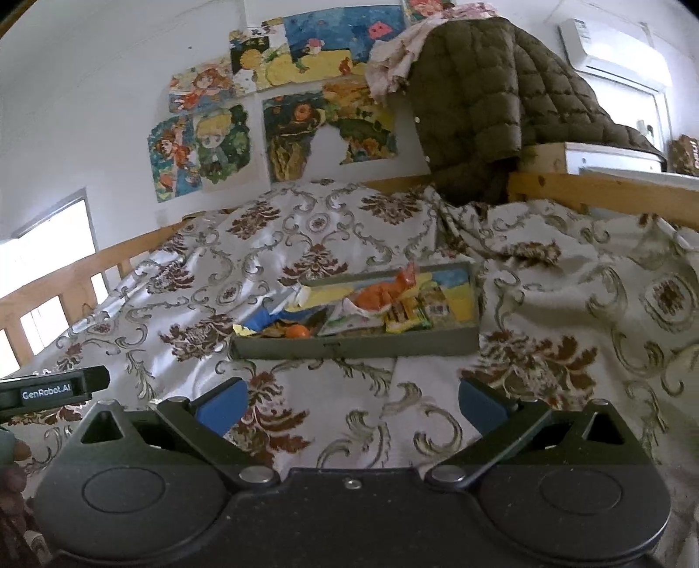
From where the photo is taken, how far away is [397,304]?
460 millimetres

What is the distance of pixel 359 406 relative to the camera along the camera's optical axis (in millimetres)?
342

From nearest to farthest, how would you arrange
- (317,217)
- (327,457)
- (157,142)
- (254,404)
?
1. (327,457)
2. (254,404)
3. (317,217)
4. (157,142)

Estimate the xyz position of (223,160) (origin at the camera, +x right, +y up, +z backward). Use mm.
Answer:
(-553, 603, -1227)

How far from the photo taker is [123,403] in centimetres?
35.3

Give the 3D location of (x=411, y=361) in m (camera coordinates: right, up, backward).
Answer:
(0.070, -0.072, -0.385)

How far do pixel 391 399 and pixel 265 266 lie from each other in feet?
1.763

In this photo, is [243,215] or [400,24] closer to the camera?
[243,215]

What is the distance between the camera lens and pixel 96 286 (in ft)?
2.156

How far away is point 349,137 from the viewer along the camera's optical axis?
3.980 feet

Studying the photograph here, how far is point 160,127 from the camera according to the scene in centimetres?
114.7

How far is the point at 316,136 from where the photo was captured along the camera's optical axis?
3.964 feet

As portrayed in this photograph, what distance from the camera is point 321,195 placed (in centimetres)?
93.3

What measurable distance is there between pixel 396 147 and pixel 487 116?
58.6 cm

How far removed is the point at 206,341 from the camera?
20.33 inches

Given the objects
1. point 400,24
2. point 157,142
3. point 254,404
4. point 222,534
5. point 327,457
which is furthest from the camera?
point 157,142

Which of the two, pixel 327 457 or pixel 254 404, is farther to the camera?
pixel 254 404

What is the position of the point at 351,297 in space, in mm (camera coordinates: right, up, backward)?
(-3, 6, -465)

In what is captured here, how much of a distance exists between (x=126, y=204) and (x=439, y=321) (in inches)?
61.95

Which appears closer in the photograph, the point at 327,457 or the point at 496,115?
the point at 327,457

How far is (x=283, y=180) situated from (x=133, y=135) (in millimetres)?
822

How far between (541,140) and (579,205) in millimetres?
307

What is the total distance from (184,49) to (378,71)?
3.012 ft
